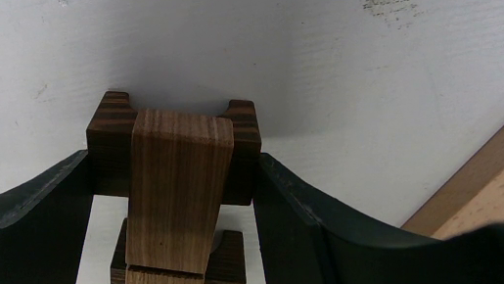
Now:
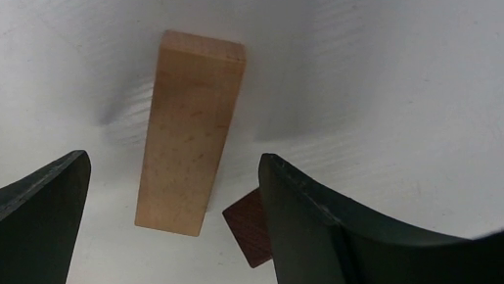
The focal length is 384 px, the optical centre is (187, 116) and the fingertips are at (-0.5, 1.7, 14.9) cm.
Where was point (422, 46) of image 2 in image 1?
out of view
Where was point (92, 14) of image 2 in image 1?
[475, 70]
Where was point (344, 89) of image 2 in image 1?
out of view
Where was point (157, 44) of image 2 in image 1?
out of view
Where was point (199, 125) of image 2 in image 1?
out of view
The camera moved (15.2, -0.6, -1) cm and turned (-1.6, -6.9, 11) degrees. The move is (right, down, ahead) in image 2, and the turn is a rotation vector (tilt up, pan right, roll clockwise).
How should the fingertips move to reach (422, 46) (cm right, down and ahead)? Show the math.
Match in image 1: out of view, so can't triangulate
Estimated depth: about 13.4 cm
Right of the camera = (x - centre x) * depth / focal length = (422 - 187) * 13.4 / 384 = 8.2 cm
Down from the camera = (y - centre y) * depth / focal length = (46 - 116) * 13.4 / 384 = -2.4 cm
Offset = (right, down, depth) - fingertips = (8.2, -2.4, 13.4) - (-0.5, 1.7, 14.9) = (8.7, -4.1, -1.5) cm
Between the fingers? no
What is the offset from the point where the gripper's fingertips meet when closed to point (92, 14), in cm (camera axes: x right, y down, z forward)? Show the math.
Match in image 1: (475, 70)
Lens distortion: small
Corrected for the turn = (475, 70) rotated by (1.6, 6.9, -11) degrees = (539, -11)
Shift in x = 539 - 92 = 447 px
Pixels from centre = 539 - 187 = 352 px
Depth = (focal length * move right - pixels from centre * move ahead) / shift = (384 * 15.2 - 352 * (-1)) / 447 = (5836.8 - (-352)) / 447 = 6188.8 / 447 = 13.8 cm
Right of the camera = (x - centre x) * depth / focal length = (92 - 187) * 13.8 / 384 = -3.4 cm
Down from the camera = (y - centre y) * depth / focal length = (14 - 116) * 13.8 / 384 = -3.7 cm
Offset = (right, down, depth) - fingertips = (-3.4, -3.7, 13.8) - (-0.5, 1.7, 14.9) = (-2.9, -5.4, -1.1) cm
Between the fingers? no
